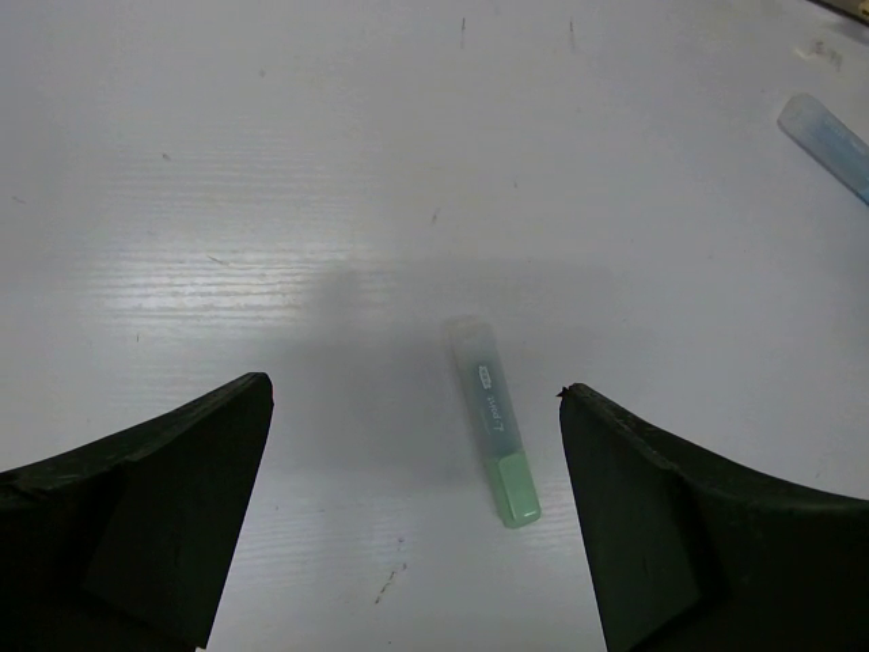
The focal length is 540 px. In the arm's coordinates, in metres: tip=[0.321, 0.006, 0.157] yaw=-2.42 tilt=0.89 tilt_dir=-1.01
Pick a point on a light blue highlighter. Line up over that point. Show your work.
Light blue highlighter: at (816, 129)
Going straight down, the gripper lands at: (372, 359)
Error right in the image ≈ 0.271 m
Error up in the image ≈ 0.141 m
Image right, in the arm's axes = (cos(yaw), sin(yaw)) = (cos(-2.42), sin(-2.42)) = (-0.751, -0.661)
Image up, in the arm's axes = (-sin(yaw), cos(yaw)) = (0.661, -0.751)
Move = error right × image right + error up × image up = 0.271 × (-0.751, -0.661) + 0.141 × (0.661, -0.751) = (-0.110, -0.285) m
Goal = tip + move = (0.321, 0.006) + (-0.110, -0.285) = (0.211, -0.279) m
Distance to move = √((-0.110)² + (-0.285)²) = 0.305 m
Lined up to begin with (within 0.02 m)? 0.305 ≥ 0.02, so no
